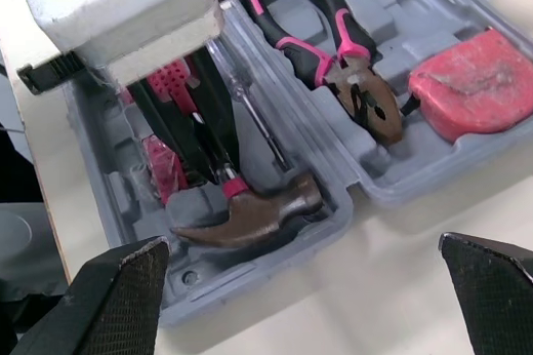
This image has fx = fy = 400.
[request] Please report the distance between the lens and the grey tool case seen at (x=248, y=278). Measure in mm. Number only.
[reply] 189
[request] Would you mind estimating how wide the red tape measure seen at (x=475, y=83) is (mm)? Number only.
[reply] 60
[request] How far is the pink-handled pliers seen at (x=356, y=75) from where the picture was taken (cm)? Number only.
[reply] 23
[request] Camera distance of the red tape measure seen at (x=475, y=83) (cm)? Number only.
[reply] 21
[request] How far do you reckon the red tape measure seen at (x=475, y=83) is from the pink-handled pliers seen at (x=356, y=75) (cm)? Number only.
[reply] 6
